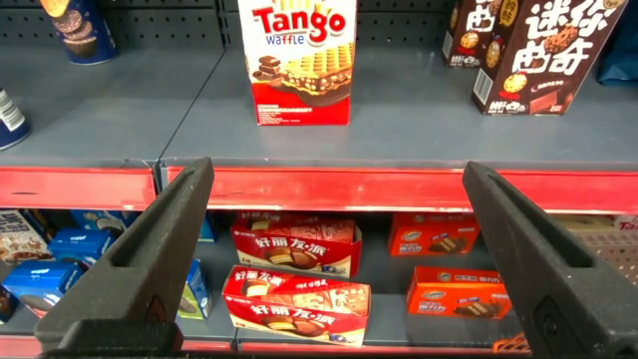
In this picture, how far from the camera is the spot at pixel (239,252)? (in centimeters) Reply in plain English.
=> 60.6 centimetres from the camera.
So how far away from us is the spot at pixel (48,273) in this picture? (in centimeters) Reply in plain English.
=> 49.9 centimetres or so.
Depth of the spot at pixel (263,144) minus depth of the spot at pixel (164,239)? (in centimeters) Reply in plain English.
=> 20.7 centimetres behind.
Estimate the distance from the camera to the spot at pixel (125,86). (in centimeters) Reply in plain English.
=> Depth: 38.4 centimetres.
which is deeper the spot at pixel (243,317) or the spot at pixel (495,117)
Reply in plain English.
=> Farther: the spot at pixel (243,317)
